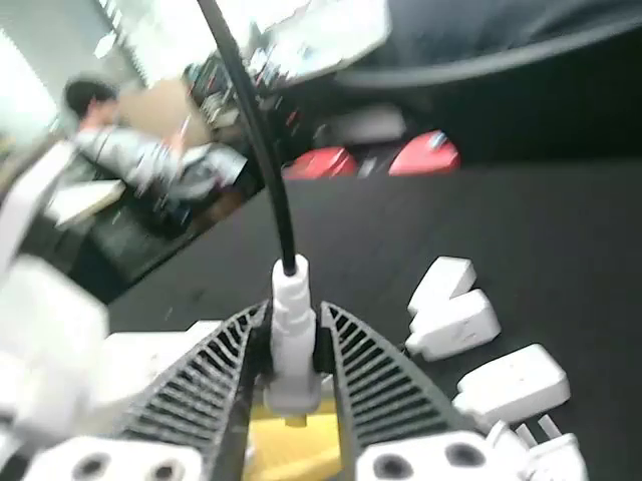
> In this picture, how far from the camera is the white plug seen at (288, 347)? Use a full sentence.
From where the picture was taken, the white plug seen at (288, 347) is about 0.120 meters away.
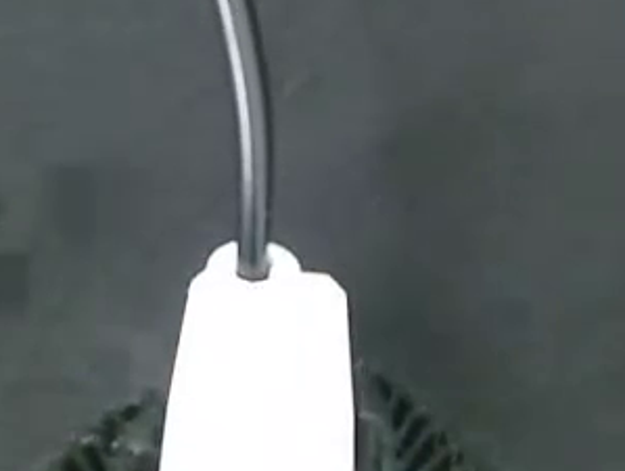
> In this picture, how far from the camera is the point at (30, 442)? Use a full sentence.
From where the picture was taken, the point at (30, 442) is about 0.162 meters away.
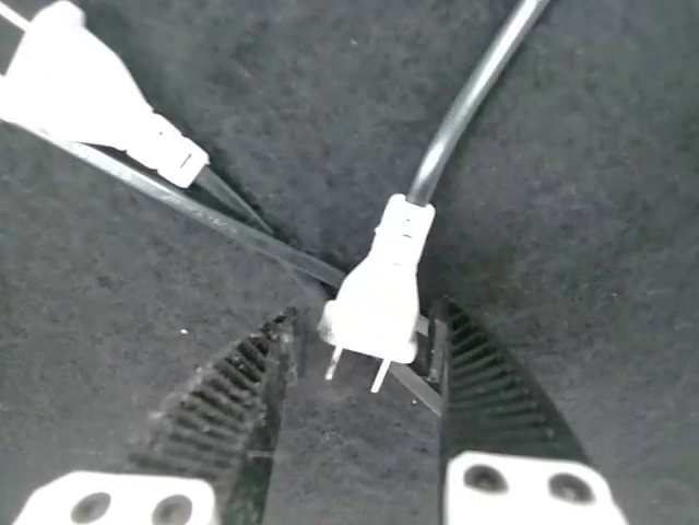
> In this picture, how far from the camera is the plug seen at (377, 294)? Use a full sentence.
From where the picture was taken, the plug seen at (377, 294) is about 0.113 meters away.
